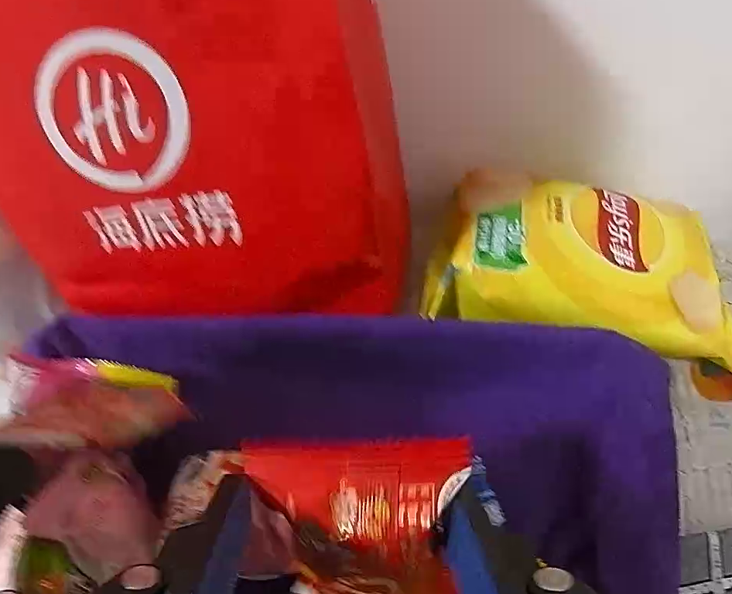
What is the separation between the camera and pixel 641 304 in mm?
219

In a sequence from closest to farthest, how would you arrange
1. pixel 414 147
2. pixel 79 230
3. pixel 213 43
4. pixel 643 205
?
pixel 213 43 < pixel 79 230 < pixel 643 205 < pixel 414 147

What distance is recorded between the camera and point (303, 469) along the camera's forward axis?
0.354ft

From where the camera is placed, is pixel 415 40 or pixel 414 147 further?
pixel 414 147

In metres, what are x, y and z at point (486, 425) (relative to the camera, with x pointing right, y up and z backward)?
(0.056, -0.057, -0.208)

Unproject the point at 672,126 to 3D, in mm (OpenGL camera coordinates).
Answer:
(201, 121, -255)

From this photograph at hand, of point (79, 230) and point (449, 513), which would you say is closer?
point (449, 513)

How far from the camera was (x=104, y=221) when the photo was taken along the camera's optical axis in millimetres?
226

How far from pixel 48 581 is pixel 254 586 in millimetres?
85

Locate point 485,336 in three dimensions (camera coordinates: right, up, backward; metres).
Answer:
(0.055, -0.017, -0.215)

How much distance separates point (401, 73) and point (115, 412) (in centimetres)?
24.2

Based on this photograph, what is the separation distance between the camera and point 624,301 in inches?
8.66

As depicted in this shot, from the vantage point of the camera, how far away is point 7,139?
18.7 cm

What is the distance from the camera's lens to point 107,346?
257 mm

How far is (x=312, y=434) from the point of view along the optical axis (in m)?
0.22

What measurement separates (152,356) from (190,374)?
0.03m

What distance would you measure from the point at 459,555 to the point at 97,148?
22.0cm

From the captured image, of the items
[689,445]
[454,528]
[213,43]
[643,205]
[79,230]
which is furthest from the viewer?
[643,205]

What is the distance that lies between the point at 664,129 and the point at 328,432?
28.4 cm

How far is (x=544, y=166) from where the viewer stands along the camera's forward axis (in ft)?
0.96

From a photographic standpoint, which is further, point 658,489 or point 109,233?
point 109,233

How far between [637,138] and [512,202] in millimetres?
111

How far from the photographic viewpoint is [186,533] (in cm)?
8.3
